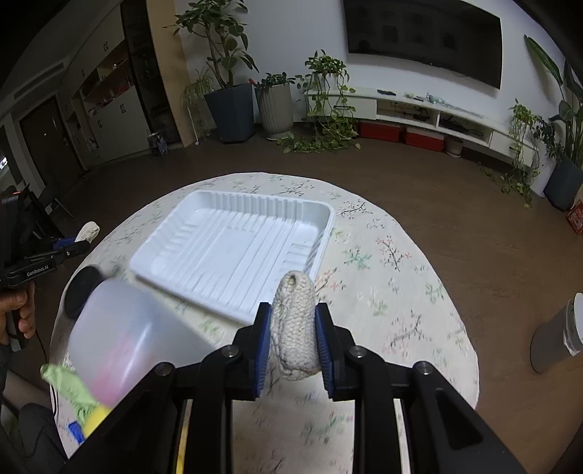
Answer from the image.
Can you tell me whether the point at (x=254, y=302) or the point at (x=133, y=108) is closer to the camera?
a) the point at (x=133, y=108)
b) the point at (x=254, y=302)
b
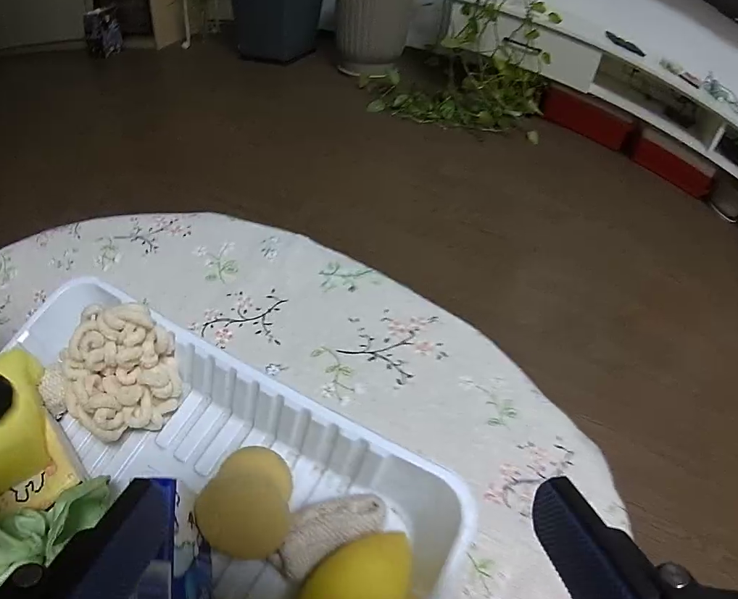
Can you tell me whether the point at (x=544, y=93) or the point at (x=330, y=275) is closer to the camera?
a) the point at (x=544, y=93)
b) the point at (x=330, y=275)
b
